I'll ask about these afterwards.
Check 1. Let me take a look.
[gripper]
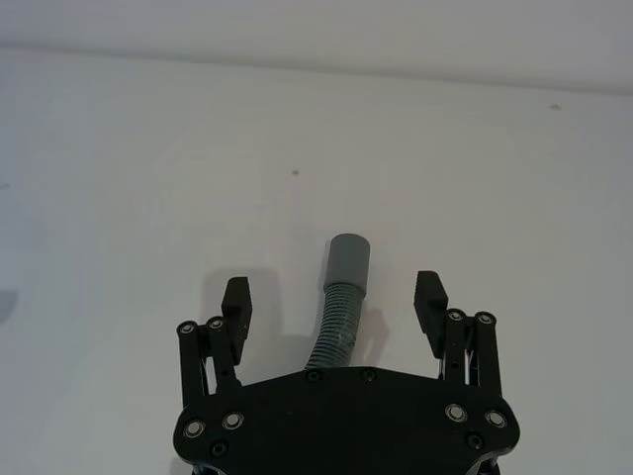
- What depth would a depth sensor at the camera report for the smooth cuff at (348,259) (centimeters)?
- About 22.7 cm
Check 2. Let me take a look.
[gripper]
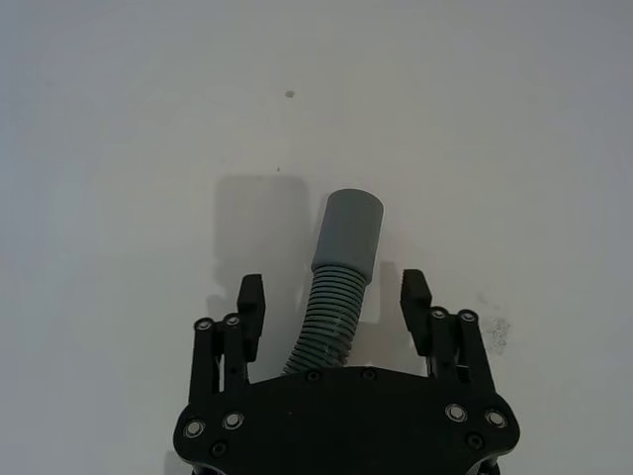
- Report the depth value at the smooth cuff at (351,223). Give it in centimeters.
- About 16.3 cm
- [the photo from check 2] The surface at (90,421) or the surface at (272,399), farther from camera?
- The surface at (90,421)
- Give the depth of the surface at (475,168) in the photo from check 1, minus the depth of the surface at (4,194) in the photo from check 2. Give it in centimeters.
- 11.5 cm
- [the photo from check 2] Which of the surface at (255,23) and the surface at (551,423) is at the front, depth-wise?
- The surface at (551,423)
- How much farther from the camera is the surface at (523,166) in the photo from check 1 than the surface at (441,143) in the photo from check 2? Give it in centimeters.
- 10.8 cm
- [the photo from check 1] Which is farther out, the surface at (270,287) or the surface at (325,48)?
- The surface at (325,48)
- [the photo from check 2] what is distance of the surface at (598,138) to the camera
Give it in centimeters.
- About 20.5 cm
